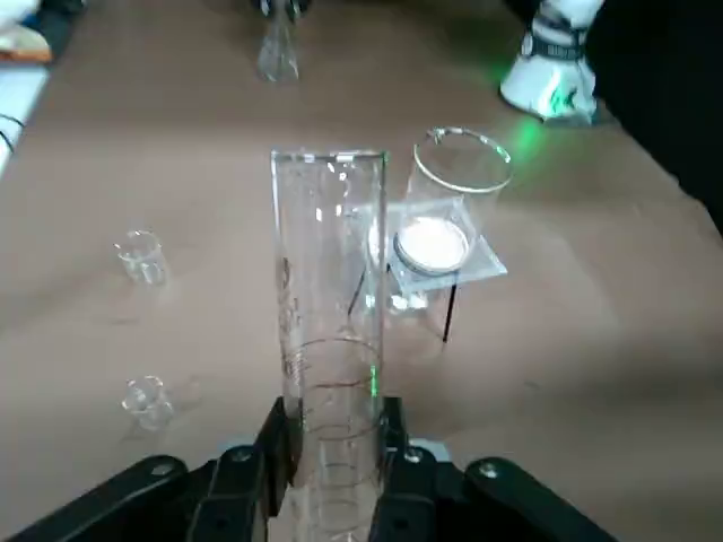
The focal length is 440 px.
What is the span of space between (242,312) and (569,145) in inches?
29.44

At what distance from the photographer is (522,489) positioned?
0.311 feet

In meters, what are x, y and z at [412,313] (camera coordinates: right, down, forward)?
(0.066, 0.048, 0.586)

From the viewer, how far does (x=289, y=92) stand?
0.896 m

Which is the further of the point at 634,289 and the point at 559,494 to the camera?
the point at 634,289

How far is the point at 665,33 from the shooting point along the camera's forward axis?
864 millimetres

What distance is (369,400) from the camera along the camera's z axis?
0.134 metres

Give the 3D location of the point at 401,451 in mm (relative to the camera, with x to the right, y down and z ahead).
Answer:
(10, 44, 111)

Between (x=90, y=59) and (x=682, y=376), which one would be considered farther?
(x=90, y=59)

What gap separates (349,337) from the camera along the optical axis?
128 mm

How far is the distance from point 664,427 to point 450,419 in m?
0.270

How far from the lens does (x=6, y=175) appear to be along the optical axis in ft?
2.134

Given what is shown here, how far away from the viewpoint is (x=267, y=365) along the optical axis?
514 mm

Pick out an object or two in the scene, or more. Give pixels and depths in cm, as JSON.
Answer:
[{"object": "graduated cylinder", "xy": [330, 260], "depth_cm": 12.1}]

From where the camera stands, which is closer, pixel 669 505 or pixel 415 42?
pixel 669 505

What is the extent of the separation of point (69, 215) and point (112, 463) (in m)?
0.374

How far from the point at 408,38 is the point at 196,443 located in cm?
108.2

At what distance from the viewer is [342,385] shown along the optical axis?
0.132 meters
